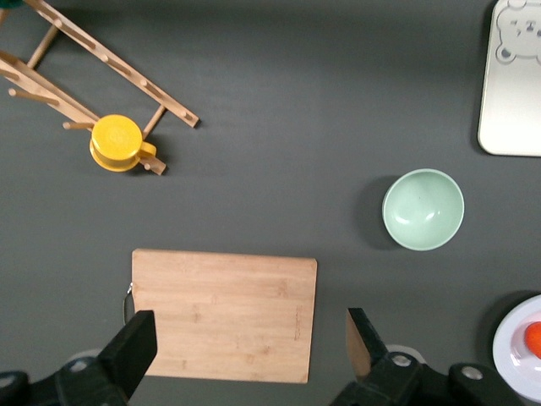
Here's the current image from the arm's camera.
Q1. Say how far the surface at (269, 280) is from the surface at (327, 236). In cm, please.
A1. roughly 13.2 centimeters

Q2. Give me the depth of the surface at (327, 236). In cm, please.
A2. roughly 59.7 centimeters

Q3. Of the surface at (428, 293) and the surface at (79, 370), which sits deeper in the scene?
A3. the surface at (428, 293)

